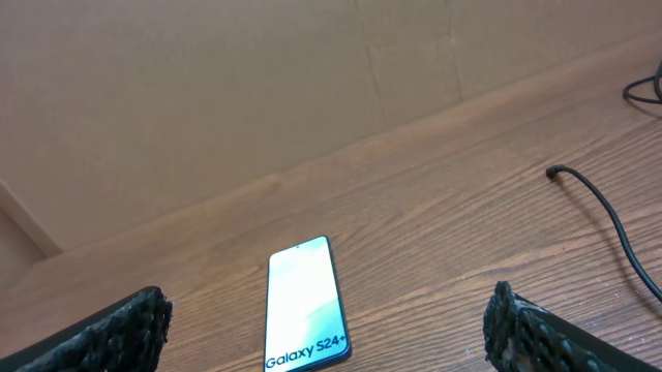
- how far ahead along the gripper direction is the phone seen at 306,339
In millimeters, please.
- Roughly 128 mm.
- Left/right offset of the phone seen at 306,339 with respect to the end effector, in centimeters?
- Roughly 2.1 cm left for the phone seen at 306,339.
